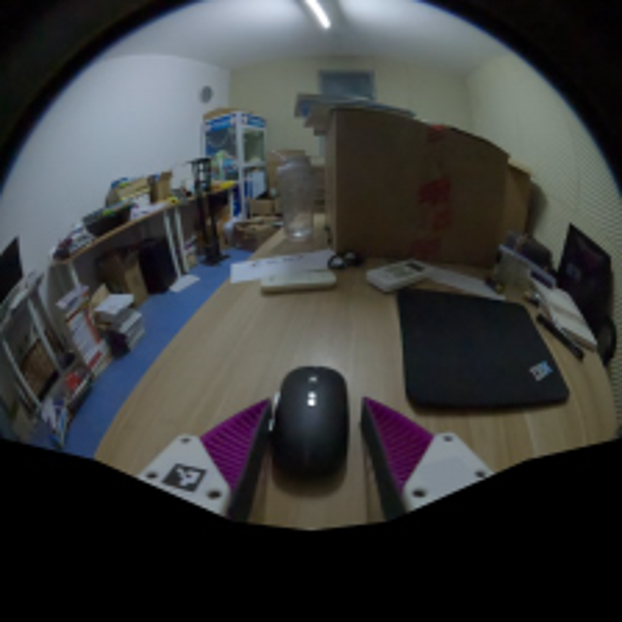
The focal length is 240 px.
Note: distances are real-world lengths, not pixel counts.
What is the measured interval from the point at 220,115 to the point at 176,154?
36.37 inches

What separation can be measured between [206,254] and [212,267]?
0.949 ft

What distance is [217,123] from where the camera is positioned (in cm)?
244.5

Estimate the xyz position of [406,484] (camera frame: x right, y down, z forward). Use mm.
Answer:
(38, 70, 73)

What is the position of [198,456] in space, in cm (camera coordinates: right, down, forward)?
(-5.4, 7.0, 9.0)

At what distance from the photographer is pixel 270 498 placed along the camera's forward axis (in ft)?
0.424

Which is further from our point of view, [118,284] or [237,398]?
[118,284]

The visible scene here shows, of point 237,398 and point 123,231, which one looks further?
point 123,231

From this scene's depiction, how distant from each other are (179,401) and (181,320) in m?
1.568

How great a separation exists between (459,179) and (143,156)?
2878mm

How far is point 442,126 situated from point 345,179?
242 millimetres

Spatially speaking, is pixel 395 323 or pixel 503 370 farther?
pixel 395 323

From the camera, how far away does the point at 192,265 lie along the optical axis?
2.371 metres

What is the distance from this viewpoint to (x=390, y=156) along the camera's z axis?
365 mm

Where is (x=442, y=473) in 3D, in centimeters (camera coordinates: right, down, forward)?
(5.6, 6.9, 7.3)

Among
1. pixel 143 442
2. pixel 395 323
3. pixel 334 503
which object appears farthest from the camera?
pixel 395 323

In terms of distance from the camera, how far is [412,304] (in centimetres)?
32.4

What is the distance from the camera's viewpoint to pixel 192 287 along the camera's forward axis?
197.4 cm

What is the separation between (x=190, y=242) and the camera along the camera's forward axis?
2.401 metres

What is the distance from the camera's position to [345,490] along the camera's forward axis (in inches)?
5.31

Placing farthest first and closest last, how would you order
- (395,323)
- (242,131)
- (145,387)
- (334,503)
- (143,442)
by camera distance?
(242,131) → (395,323) → (145,387) → (143,442) → (334,503)

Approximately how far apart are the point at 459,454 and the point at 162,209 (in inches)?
90.95

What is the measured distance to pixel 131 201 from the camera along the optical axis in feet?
5.174
